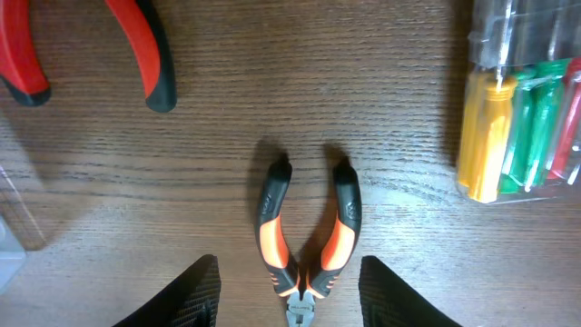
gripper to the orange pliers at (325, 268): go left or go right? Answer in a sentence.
I'm going with right.
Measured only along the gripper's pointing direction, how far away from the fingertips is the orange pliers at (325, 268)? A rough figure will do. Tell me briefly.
Around 0.05 m forward.
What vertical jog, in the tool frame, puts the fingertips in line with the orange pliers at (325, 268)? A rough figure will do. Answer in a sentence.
It's 0.05 m down in the gripper's frame.
